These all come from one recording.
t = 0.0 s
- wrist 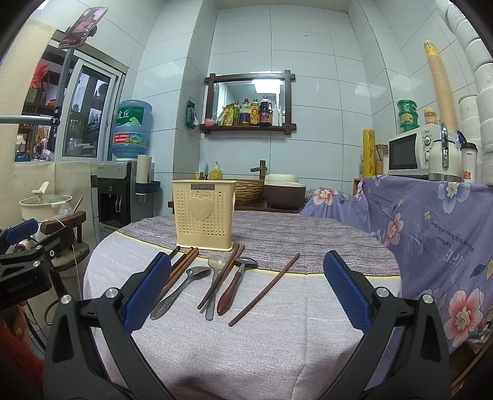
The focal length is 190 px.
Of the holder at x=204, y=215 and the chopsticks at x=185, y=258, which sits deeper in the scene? the holder
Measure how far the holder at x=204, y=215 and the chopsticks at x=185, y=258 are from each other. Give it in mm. approximately 103 mm
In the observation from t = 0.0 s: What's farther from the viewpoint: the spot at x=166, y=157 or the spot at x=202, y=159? the spot at x=202, y=159
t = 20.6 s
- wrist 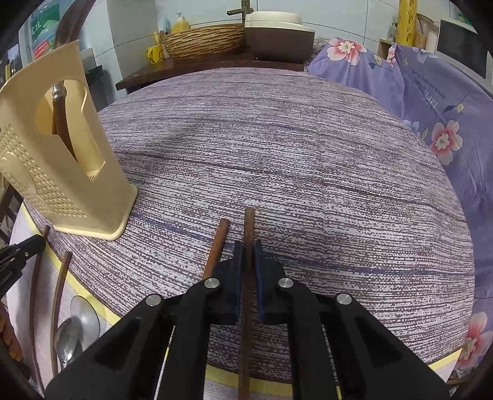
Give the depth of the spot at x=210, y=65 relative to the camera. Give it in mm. approximately 524 mm
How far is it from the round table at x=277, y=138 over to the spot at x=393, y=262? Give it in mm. approximately 171 mm
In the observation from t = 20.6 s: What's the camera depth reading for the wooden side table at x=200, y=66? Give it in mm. approximately 529 mm
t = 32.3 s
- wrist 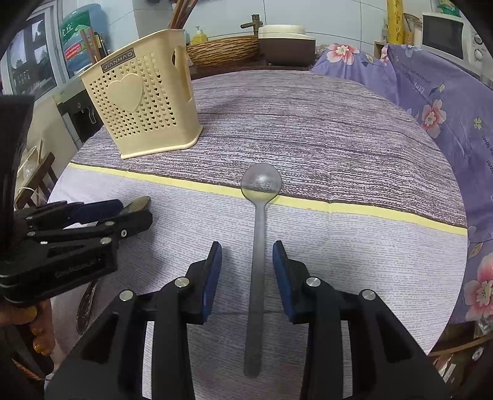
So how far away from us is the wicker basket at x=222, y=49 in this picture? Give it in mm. approximately 620 mm
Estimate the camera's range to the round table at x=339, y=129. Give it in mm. approximately 228 mm
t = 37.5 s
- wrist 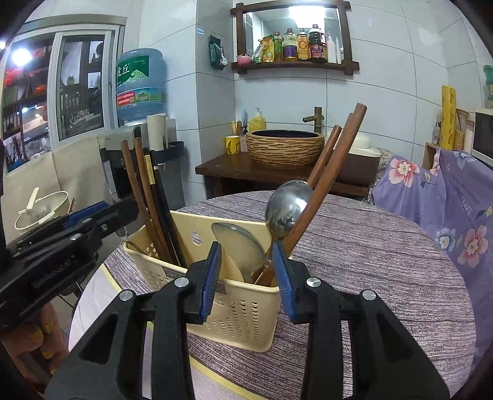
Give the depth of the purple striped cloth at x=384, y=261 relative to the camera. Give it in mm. approximately 284 mm
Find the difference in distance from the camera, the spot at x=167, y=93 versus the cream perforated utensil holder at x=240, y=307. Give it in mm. approximately 729 mm
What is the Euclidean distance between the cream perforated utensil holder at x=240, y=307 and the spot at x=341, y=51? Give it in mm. approximately 1230 mm
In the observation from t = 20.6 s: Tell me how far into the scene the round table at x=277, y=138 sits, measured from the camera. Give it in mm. approximately 205 mm
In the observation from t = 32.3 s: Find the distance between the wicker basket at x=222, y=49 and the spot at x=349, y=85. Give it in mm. approximately 567 mm
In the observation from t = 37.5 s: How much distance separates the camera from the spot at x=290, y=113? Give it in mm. approximately 1040 mm
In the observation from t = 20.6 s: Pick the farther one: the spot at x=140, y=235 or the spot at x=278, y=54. the spot at x=278, y=54
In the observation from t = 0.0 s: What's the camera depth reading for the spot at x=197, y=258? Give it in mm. approximately 364 mm
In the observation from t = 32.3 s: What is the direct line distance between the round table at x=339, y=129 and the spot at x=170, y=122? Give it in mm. approximately 221 mm
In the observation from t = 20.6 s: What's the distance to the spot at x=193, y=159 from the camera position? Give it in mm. approximately 191 mm
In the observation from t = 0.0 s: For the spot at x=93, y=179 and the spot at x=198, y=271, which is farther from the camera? the spot at x=93, y=179
